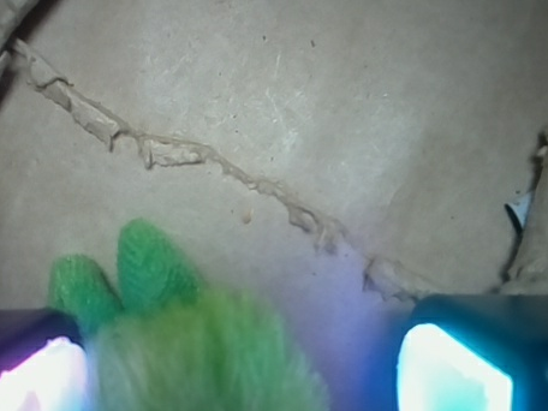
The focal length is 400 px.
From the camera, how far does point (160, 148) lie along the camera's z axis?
0.067 meters

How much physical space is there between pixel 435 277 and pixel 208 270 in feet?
0.129

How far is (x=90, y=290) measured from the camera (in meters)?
0.064

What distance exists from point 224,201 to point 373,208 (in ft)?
0.085

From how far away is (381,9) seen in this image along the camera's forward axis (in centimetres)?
7.2

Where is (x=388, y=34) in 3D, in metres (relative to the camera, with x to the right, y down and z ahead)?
(0.021, -0.031, 0.072)

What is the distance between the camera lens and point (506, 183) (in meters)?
0.073

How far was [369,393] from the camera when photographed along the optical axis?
70 millimetres

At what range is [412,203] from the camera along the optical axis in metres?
0.071

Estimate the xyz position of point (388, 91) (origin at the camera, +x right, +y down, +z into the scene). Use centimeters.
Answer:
(2.0, -2.0, 7.2)

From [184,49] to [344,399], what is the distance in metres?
0.067

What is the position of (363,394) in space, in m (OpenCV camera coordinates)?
(0.016, 0.033, 0.070)

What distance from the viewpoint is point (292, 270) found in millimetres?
69

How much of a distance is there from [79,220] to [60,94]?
2.3 centimetres

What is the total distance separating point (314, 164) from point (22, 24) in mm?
59

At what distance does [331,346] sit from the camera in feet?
0.227

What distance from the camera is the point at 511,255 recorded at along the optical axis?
7.3 cm
